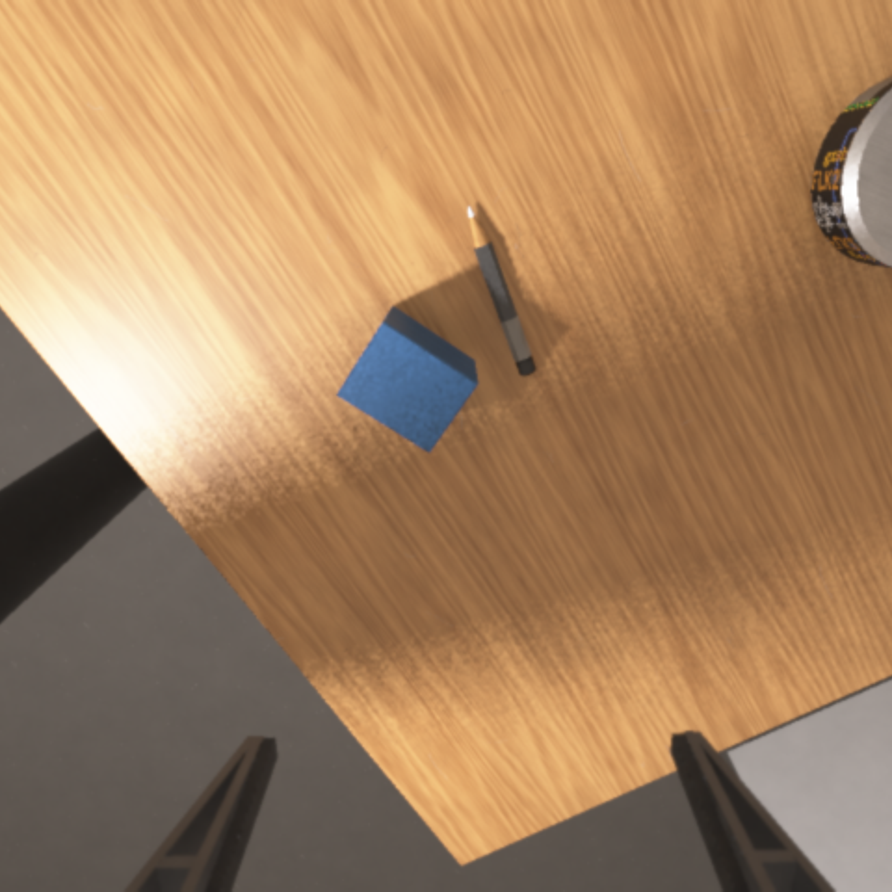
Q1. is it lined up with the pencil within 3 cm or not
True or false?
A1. False.

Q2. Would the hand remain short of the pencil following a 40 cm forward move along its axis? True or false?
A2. False.

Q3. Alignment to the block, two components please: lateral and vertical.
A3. 2.5 cm left / 1.5 cm up.

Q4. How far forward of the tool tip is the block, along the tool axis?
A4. Approximately 20.1 cm.

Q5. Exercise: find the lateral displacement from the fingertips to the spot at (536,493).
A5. 3.9 cm right.

